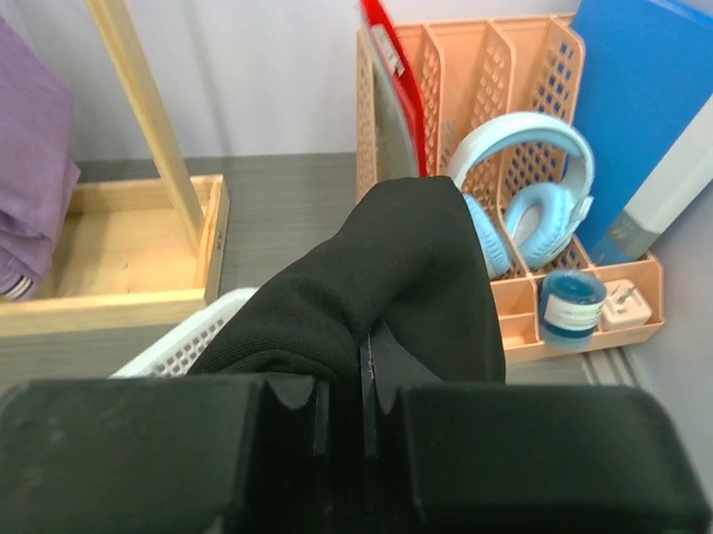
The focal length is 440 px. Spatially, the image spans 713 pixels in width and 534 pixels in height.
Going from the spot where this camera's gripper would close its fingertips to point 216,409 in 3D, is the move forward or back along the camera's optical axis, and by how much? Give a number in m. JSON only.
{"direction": "back", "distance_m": 0.113}

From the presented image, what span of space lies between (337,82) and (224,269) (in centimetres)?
34.7

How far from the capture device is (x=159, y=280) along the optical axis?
60.2 cm

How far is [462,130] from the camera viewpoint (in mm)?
619

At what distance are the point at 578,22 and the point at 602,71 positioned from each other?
0.07m

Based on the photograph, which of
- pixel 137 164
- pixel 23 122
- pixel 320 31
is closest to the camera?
pixel 23 122

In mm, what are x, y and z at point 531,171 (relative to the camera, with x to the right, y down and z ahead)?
(231, -126, 578)

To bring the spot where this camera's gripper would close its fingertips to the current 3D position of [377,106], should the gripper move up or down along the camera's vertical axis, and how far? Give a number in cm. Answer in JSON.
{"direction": "up", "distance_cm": 18.3}

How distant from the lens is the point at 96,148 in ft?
2.50

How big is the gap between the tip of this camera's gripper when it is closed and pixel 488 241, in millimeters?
372

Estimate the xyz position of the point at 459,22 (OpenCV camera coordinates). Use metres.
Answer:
(0.122, -0.294, 0.522)

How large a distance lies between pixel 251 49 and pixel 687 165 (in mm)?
583

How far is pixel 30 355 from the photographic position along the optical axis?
0.53 metres

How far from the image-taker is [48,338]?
1.794 ft

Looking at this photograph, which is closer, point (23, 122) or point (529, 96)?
point (23, 122)

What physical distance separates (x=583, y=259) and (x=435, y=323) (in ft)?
1.44

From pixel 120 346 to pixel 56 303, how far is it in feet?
0.29

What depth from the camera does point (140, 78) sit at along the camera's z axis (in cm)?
42.0

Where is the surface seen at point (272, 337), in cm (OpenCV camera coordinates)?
(-2.0, 1.7, 10.2)

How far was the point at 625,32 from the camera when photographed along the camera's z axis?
47.8cm

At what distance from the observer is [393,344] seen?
106 millimetres

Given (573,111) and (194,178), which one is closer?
(573,111)

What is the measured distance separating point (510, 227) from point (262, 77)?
1.455 feet

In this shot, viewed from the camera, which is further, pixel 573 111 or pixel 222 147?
pixel 222 147

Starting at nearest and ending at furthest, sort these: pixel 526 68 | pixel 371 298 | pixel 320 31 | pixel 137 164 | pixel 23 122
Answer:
pixel 371 298 → pixel 23 122 → pixel 526 68 → pixel 320 31 → pixel 137 164

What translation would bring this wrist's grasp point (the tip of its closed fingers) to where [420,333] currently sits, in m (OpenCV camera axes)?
(0.026, 0.007, 0.011)

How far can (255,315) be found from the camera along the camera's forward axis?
0.11 metres
